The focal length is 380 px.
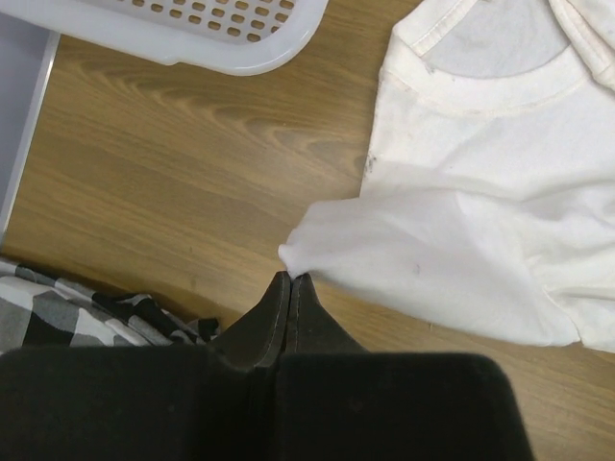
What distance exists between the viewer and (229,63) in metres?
0.175

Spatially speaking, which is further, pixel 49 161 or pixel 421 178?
pixel 49 161

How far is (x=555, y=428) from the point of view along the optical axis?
10.52 inches

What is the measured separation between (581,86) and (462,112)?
0.078 meters

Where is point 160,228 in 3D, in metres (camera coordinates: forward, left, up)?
(0.299, 0.119, 0.006)

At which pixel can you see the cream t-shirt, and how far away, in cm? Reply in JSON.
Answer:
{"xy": [461, 221], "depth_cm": 22.0}

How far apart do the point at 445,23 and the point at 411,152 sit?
90 millimetres

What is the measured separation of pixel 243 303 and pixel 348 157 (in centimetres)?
13.7

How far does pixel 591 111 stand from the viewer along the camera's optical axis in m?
0.249

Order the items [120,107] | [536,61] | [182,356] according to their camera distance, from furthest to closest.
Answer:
1. [120,107]
2. [536,61]
3. [182,356]

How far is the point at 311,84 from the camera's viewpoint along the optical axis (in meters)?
0.274

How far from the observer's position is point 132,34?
0.594ft

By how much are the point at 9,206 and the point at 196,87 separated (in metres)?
0.194

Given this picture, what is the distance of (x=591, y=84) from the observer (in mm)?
248

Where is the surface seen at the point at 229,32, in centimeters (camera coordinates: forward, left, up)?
(27.7, 6.0, 15.1)

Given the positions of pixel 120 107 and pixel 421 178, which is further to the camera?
pixel 120 107

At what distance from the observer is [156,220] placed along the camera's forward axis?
299 millimetres

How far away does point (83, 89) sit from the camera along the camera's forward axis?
0.300 m
